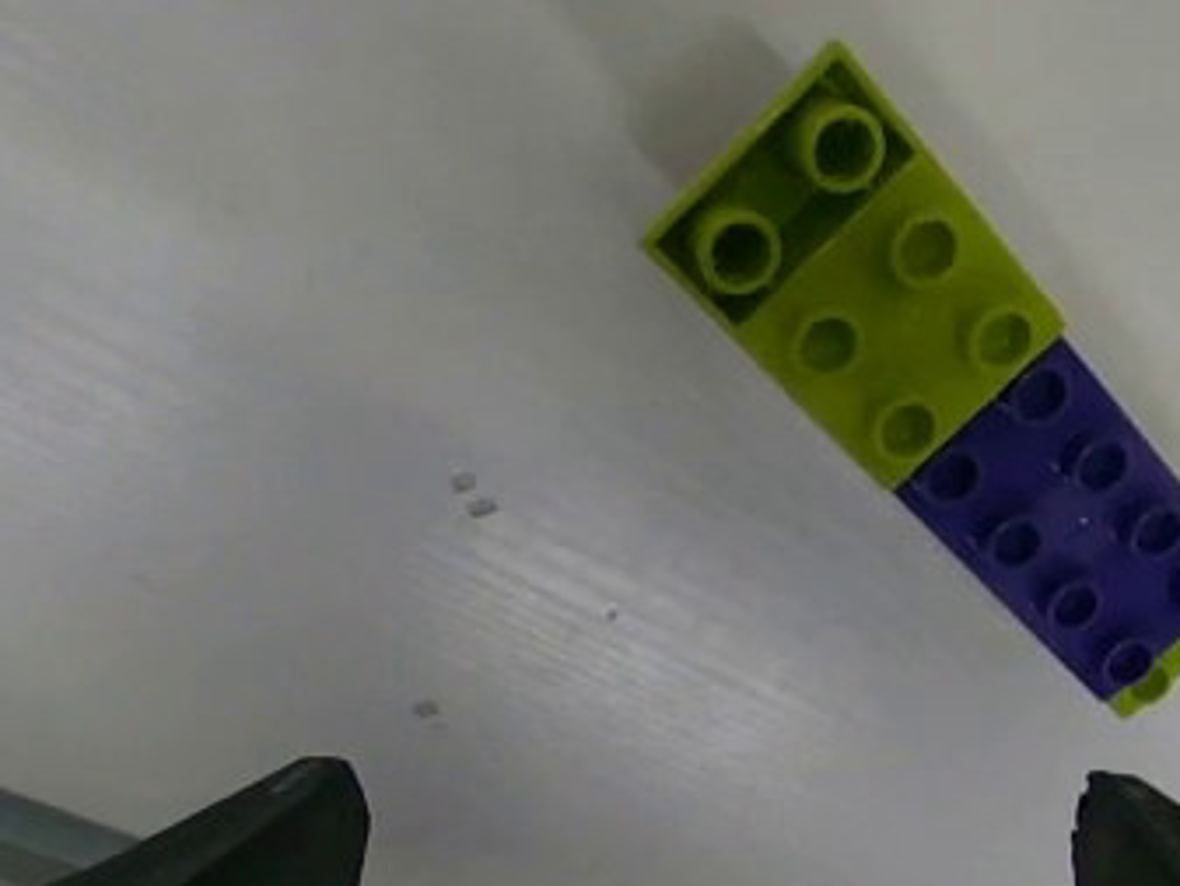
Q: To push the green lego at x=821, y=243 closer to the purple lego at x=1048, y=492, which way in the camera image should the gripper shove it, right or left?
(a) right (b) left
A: (a) right
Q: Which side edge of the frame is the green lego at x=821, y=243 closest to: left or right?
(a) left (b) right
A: (b) right
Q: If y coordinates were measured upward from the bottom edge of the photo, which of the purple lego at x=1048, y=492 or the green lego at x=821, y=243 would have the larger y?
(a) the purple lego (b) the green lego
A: (b) the green lego
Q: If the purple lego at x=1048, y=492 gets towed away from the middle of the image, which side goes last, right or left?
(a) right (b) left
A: (b) left
